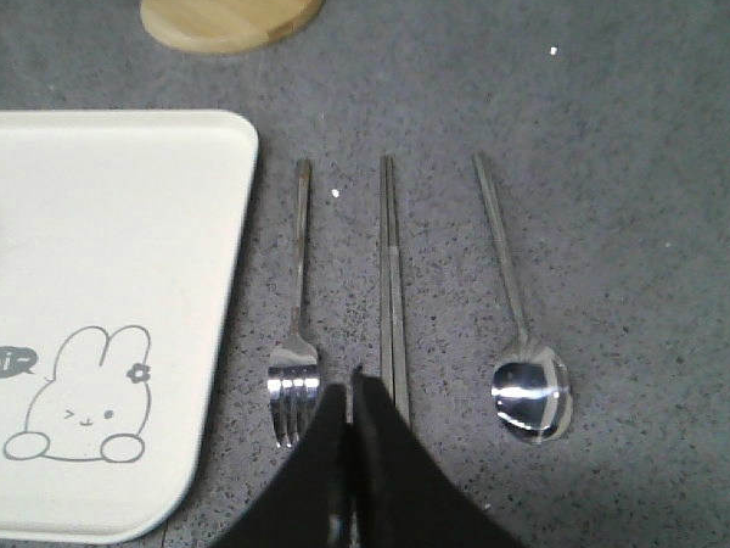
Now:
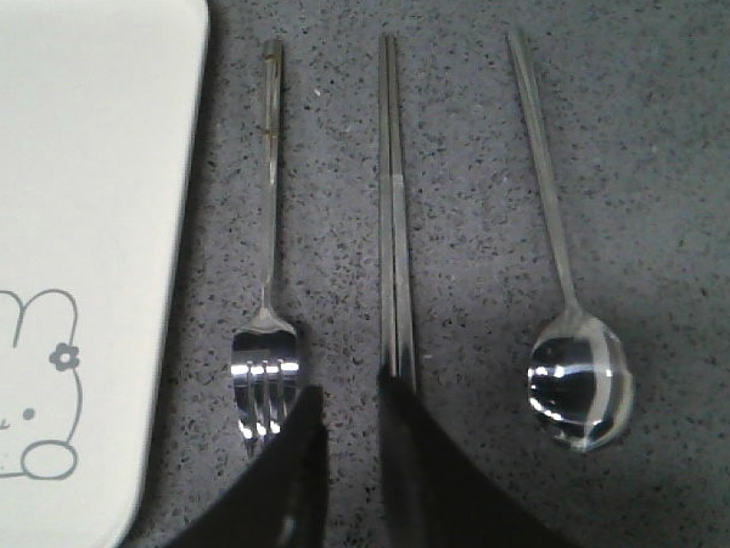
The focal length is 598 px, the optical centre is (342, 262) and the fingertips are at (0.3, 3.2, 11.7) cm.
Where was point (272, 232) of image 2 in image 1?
[299, 286]
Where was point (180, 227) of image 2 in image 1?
[231, 282]
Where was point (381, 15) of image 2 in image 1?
[382, 144]
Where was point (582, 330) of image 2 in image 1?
[534, 355]
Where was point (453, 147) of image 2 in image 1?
[435, 229]
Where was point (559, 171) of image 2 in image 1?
[513, 245]
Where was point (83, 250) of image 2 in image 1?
[157, 298]
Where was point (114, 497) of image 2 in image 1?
[172, 476]
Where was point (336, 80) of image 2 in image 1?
[349, 185]
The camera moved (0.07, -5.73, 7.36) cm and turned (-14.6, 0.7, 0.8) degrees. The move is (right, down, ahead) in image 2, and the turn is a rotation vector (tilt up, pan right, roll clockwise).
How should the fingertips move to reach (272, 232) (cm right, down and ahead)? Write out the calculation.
In image 1: (299, 286)
Lens distortion: small
Corrected for the turn = (299, 286) rotated by (14.6, -0.7, -0.8) degrees = (290, 132)
Parallax in y = 132 - 232 = -100 px
Pixels from centre = 132 - 262 = -130 px
Depth = (focal length * move down - pixels from centre * move ahead) / parallax = (598 * (-5.73) - (-130) * 7.36) / (-100) = (-3426.54 - (-956.8)) / (-100) = -2469.74 / (-100) = 24.7 cm
Right of the camera = (x - centre x) * depth / focal length = (272 - 342) * 24.7 / 598 = -2.9 cm
Down from the camera = (y - centre y) * depth / focal length = (232 - 262) * 24.7 / 598 = -1.2 cm
From the fingertips = (right, down, depth) - fingertips = (-2.9, -1.2, 24.7) - (0.3, 3.2, 11.7) = (-3.2, -4.4, 13.0) cm
Is that point where the fingertips would close? no
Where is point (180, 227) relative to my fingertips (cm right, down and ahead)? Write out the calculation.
In image 1: (231, 282)
Lens distortion: small
Corrected for the turn = (231, 282) rotated by (14.6, -0.7, -0.8) degrees = (220, 129)
Parallax in y = 129 - 227 = -98 px
Pixels from centre = 129 - 262 = -133 px
Depth = (focal length * move down - pixels from centre * move ahead) / parallax = (598 * (-5.73) - (-133) * 7.36) / (-98) = (-3426.54 - (-978.88)) / (-98) = -2447.66 / (-98) = 25.0 cm
Right of the camera = (x - centre x) * depth / focal length = (180 - 342) * 25.0 / 598 = -6.8 cm
Down from the camera = (y - centre y) * depth / focal length = (227 - 262) * 25.0 / 598 = -1.5 cm
From the fingertips = (right, down, depth) - fingertips = (-6.8, -1.5, 25.0) - (0.3, 3.2, 11.7) = (-7.1, -4.7, 13.3) cm
Is that point where the fingertips would close? no
